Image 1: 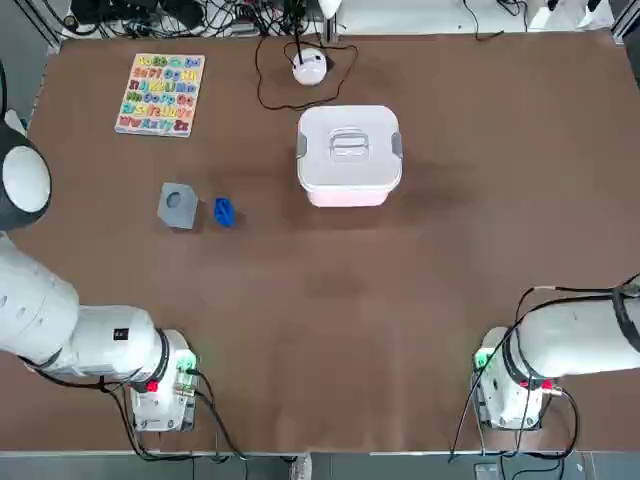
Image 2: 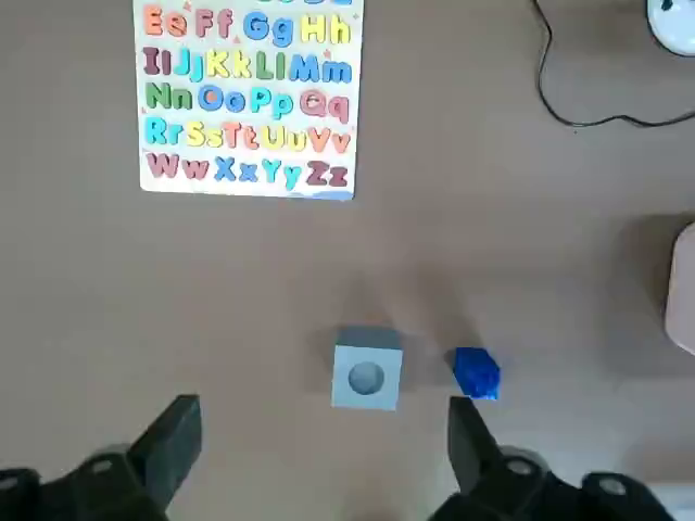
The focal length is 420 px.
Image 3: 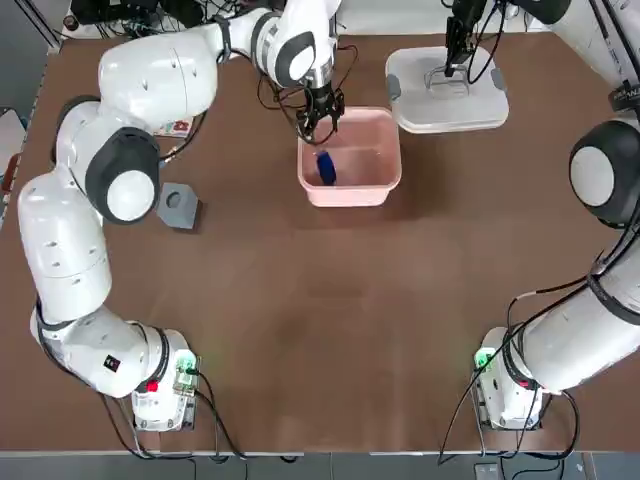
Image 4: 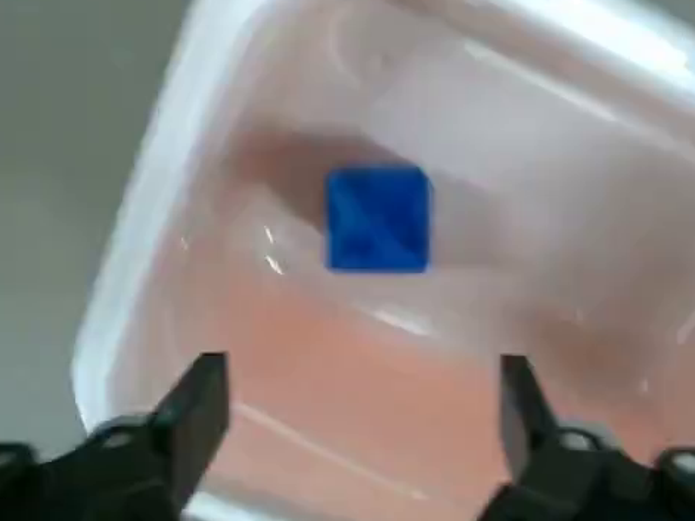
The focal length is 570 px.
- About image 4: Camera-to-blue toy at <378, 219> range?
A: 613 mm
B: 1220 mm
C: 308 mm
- C
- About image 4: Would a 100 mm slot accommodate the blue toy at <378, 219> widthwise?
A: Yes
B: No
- A
